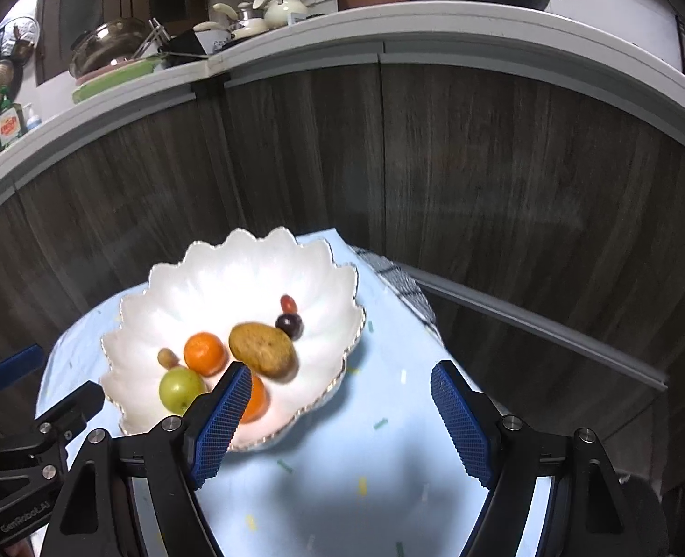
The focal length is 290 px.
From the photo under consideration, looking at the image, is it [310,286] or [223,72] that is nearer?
[310,286]

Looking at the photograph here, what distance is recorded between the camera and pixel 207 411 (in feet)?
0.25

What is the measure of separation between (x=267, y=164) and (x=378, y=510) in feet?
1.82

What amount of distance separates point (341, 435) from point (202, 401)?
0.568 ft

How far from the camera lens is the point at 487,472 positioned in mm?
58

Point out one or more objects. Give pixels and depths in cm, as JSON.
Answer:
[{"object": "metal rail", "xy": [547, 330], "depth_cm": 35.1}, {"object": "brown oblong fruit", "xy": [263, 351], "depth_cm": 25.0}, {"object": "dark grape", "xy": [289, 325], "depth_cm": 28.8}, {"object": "white scalloped bowl", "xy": [243, 274], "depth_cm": 35.7}, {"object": "green fruit", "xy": [180, 389], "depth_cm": 21.0}]

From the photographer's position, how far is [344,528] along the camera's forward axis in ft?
0.51

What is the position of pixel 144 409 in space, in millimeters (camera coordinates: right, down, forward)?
(-189, 123, 205)

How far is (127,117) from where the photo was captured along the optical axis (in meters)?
0.34

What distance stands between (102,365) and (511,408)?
28.64 inches

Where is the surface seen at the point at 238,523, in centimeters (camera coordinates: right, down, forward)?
(-8.4, 19.6, 15.7)

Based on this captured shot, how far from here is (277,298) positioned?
34.4 centimetres

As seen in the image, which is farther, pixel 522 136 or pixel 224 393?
pixel 522 136

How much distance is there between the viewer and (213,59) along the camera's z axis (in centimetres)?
39.0

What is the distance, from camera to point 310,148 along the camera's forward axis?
16.98 inches

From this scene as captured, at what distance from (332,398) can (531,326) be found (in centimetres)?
32.0

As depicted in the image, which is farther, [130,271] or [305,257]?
[130,271]

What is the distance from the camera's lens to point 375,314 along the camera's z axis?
319 millimetres
